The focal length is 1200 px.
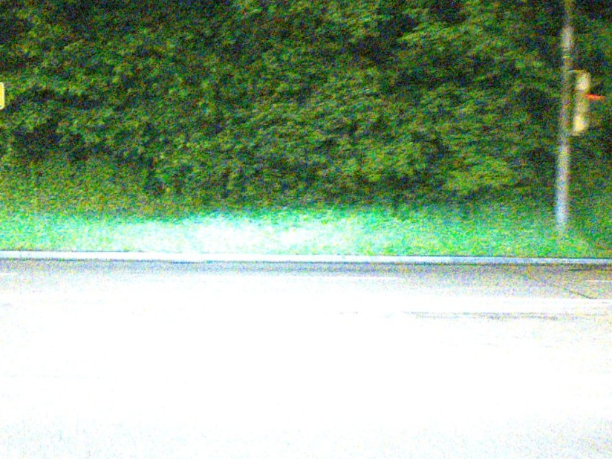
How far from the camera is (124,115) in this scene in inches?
990

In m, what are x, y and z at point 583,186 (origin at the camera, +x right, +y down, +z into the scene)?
(5.66, -0.85, 24.87)

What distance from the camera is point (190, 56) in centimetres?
2480

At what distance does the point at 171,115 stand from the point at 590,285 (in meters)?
10.1

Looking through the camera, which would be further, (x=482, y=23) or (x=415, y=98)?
(x=415, y=98)

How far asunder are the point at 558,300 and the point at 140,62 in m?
12.1

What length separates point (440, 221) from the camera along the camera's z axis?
23.4 meters

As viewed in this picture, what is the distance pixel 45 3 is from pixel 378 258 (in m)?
8.84

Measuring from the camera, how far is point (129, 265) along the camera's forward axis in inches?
820

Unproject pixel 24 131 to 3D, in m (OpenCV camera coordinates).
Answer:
(-5.87, -1.95, 24.66)

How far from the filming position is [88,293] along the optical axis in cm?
1587

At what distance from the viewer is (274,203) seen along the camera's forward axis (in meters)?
24.5

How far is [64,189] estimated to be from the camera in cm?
2476

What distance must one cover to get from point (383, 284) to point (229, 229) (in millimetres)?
5627

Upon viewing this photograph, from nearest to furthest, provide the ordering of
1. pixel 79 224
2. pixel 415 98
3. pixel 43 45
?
pixel 79 224 < pixel 415 98 < pixel 43 45

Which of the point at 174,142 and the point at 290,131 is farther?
the point at 174,142

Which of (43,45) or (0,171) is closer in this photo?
(0,171)

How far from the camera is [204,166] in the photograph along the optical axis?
981 inches

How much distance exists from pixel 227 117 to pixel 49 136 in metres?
4.56

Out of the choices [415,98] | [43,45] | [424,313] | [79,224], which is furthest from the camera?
[43,45]

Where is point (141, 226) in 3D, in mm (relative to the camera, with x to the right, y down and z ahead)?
(-3105, -61, 22504)

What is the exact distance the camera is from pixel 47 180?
25005 millimetres

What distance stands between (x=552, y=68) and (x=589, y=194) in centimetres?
315
